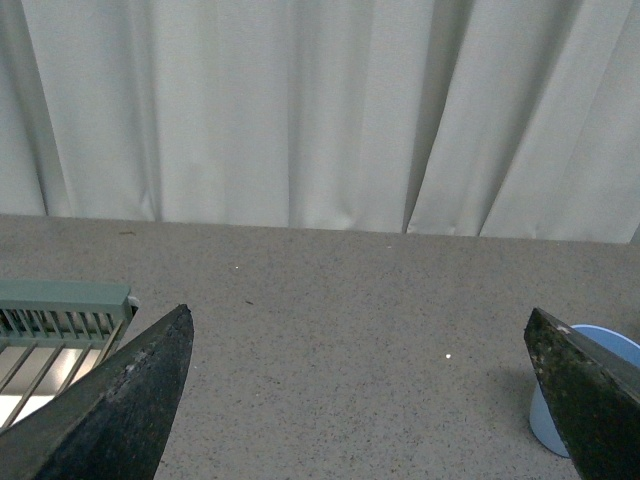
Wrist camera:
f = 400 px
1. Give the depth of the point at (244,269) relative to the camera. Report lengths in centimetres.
56.2 cm
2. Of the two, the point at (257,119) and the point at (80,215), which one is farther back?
the point at (80,215)
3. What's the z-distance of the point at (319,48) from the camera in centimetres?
51.7 cm
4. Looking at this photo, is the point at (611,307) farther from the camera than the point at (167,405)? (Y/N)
Y
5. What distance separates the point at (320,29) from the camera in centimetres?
50.5 cm
